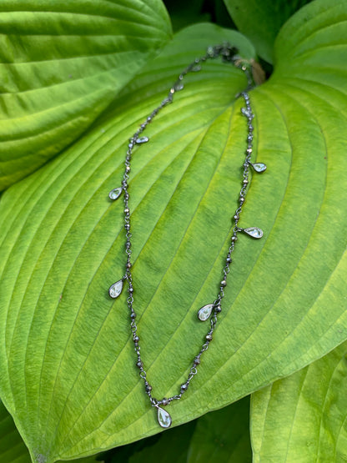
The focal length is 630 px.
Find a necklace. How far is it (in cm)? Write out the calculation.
Pixel: (255, 234)
Edge pixels: (158, 420), (215, 47)
Size in pixels = √((215 - 158)² + (420 - 47)²) = 377 px
Real size ≈ 18.0 cm
Depth = focal length · real size / size in pixels = 630 · 18.0 / 377 = 30.1 cm
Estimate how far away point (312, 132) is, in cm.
30.1
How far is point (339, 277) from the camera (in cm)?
26.9
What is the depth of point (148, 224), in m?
0.301
